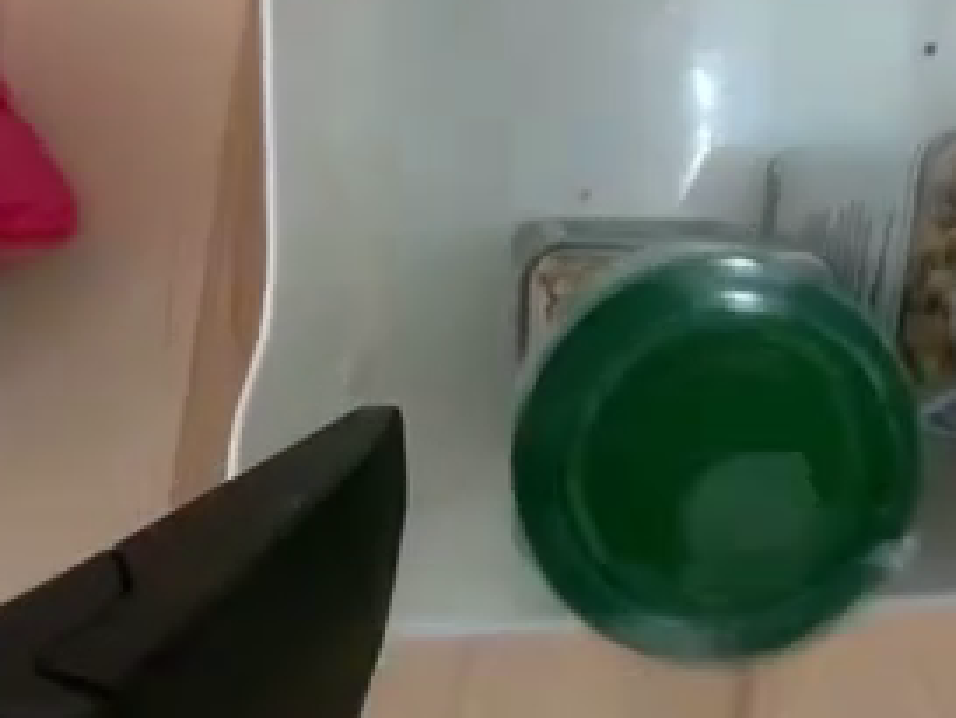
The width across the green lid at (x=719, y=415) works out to 43 millimeters.
